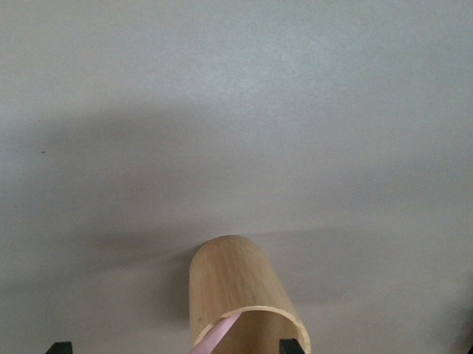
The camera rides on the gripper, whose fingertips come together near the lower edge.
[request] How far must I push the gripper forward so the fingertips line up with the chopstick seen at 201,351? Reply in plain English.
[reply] About 3.2 cm.
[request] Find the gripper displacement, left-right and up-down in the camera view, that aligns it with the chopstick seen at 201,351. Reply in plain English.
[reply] Go 1.1 cm to the right and 2.0 cm down.
